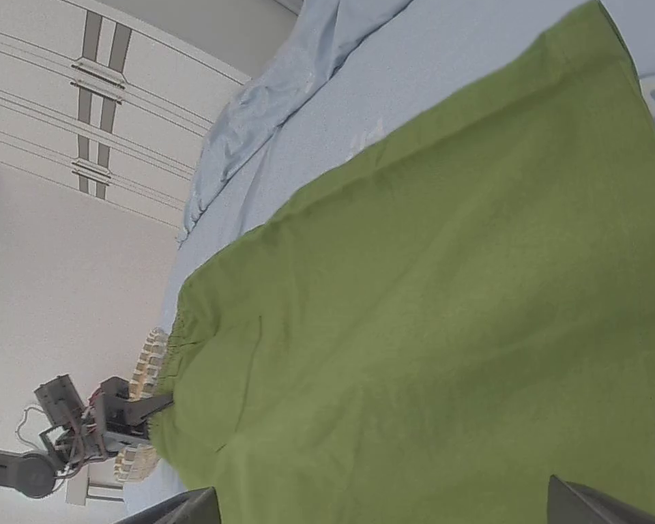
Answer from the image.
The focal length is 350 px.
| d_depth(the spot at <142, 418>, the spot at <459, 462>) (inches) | 11 |
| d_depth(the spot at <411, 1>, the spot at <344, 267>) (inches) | 7 |
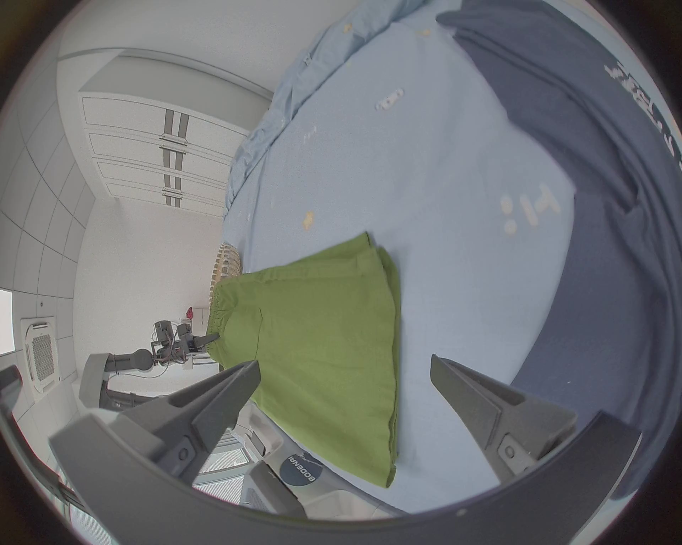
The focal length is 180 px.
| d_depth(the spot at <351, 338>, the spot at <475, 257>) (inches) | 3 |
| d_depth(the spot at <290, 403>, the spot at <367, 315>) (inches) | 2 |
